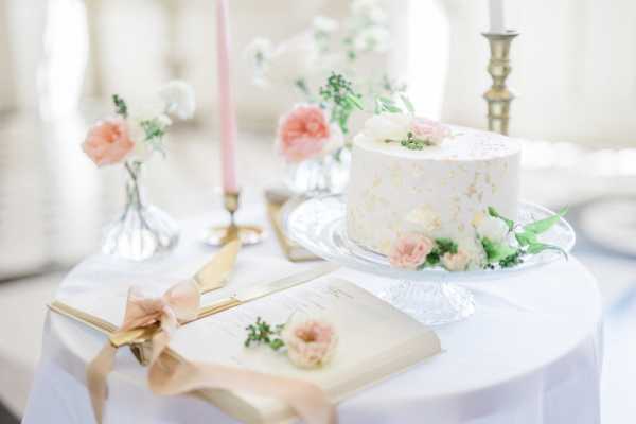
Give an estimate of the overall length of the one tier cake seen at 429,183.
I make the one tier cake seen at 429,183 about 15.9 centimeters.
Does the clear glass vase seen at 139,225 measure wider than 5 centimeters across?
yep
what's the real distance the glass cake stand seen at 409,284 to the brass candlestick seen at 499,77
Around 34.8 centimeters.
